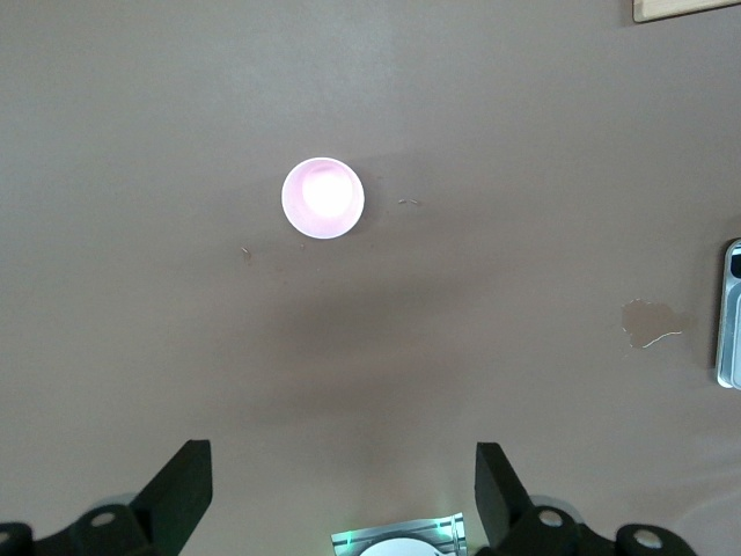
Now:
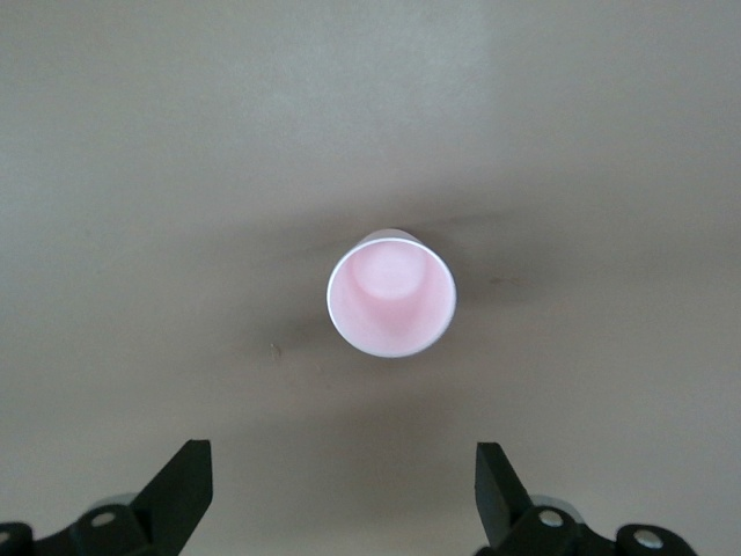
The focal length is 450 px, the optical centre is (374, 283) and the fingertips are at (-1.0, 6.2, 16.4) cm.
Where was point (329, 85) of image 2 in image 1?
[284, 61]
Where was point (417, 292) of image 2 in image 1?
[340, 195]
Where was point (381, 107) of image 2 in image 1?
[320, 77]
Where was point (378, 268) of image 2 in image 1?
[314, 179]
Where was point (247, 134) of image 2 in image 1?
[226, 94]
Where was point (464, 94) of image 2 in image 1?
[377, 69]
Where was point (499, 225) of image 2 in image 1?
[404, 161]
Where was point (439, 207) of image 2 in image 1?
[361, 148]
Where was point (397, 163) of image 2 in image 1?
[332, 116]
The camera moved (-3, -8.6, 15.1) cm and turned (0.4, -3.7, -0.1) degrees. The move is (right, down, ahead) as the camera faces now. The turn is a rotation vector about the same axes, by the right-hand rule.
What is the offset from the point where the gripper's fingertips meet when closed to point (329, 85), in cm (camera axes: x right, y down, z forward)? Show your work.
Same point in image 1: (284, 61)
Lens distortion: small, but there's too little parallax to triangulate reliably
Estimated depth ≈ 31.0 cm
Right of the camera = (x - centre x) * depth / focal length = (329 - 374) * 31.0 / 450 = -3.1 cm
Down from the camera = (y - centre y) * depth / focal length = (85 - 283) * 31.0 / 450 = -13.6 cm
From the fingertips = (right, down, depth) - fingertips = (-3.1, -13.6, 31.0) - (-1.0, 6.2, 16.4) = (-2.1, -19.8, 14.6) cm
Between the fingers? no
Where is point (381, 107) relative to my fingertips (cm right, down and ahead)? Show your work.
Same point in image 1: (320, 77)
Lens distortion: small
With the camera's turn undone = (320, 77) rotated by (-0.4, 3.7, 0.1) degrees = (350, 82)
Disparity in x = 350 - 381 = -31 px
Pixels from centre = 350 - 374 = -24 px
Depth = (focal length * move right - pixels from centre * move ahead) / disparity = (450 * (-3) - (-24) * 15.1) / (-31) = (-1350 - (-362.4)) / (-31) = -987.6 / (-31) = 31.9 cm
Right of the camera = (x - centre x) * depth / focal length = (381 - 374) * 31.9 / 450 = 0.5 cm
Down from the camera = (y - centre y) * depth / focal length = (107 - 283) * 31.9 / 450 = -12.5 cm
From the fingertips = (right, down, depth) - fingertips = (0.5, -12.5, 31.9) - (-1.0, 6.2, 16.4) = (1.5, -18.7, 15.5) cm
Between the fingers? no
